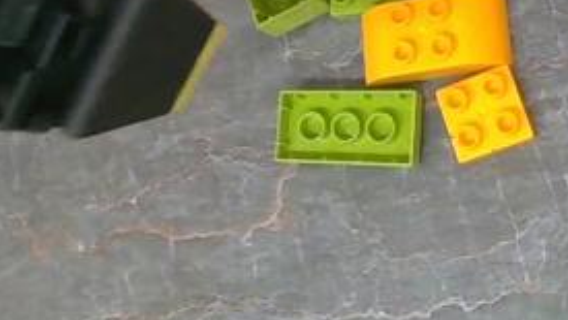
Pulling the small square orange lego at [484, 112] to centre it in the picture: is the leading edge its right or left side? left
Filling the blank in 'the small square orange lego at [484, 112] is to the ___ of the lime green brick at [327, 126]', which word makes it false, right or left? left
